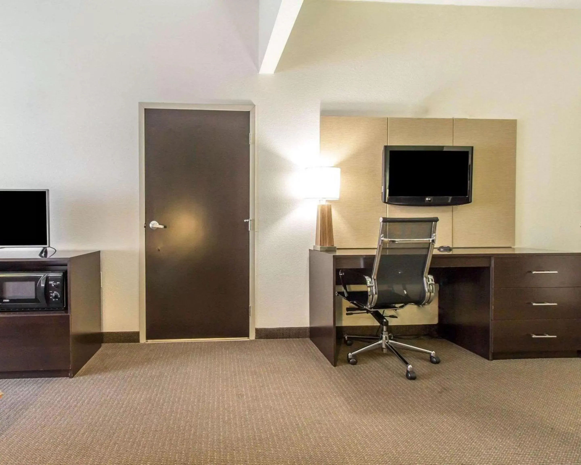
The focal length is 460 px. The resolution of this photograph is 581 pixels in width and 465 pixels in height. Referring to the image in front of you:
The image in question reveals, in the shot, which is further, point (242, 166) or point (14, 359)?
point (242, 166)

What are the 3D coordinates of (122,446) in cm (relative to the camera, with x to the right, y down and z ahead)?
(-76, 96, 207)

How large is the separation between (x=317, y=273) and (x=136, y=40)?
2404 mm

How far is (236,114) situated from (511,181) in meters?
2.47

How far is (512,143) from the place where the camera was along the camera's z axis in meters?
4.05

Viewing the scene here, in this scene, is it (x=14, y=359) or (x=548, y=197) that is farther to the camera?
(x=548, y=197)

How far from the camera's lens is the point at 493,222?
158 inches

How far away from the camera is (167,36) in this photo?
3785mm

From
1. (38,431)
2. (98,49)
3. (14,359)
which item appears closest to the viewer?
(38,431)

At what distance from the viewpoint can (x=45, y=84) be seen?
369 centimetres

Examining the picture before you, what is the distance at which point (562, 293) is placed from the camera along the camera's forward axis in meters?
3.38

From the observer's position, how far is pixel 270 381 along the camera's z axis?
2922mm

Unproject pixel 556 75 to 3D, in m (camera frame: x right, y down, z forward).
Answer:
(2.40, -1.41, 4.14)

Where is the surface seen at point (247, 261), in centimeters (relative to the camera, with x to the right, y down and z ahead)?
(-37, 25, 394)

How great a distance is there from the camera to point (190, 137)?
3.86 metres

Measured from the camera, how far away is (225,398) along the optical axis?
264 centimetres

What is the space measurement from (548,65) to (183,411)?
4140mm

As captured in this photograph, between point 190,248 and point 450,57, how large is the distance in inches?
111

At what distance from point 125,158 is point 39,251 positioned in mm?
998

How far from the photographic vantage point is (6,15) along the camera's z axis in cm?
362

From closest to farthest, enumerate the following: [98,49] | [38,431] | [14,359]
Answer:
[38,431] < [14,359] < [98,49]

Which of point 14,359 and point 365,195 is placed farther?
point 365,195

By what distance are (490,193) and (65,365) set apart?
359 cm
